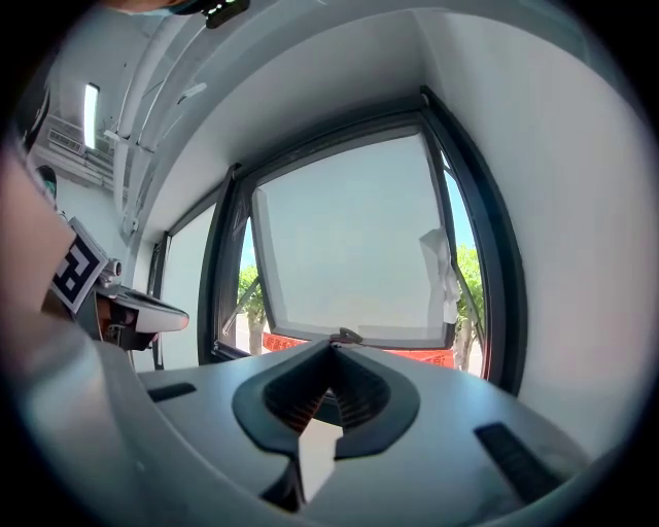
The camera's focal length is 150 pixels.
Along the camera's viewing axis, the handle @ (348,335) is 58.0cm out.
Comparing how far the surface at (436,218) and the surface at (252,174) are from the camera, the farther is the surface at (252,174).
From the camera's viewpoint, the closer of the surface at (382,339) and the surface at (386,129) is the surface at (386,129).
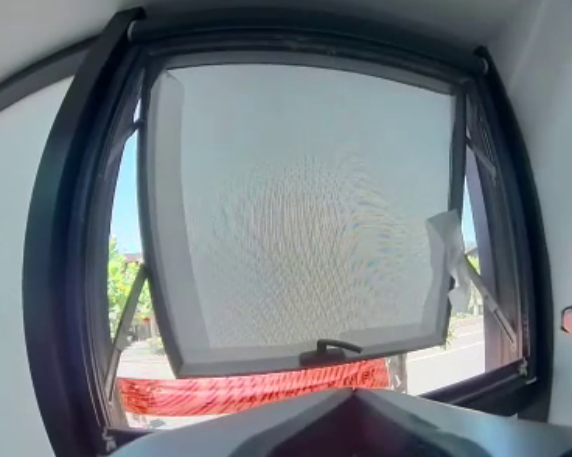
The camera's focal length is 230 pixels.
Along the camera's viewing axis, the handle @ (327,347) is 56.7cm out.
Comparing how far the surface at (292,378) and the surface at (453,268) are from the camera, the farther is the surface at (292,378).
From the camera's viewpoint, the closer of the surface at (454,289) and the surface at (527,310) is the surface at (527,310).
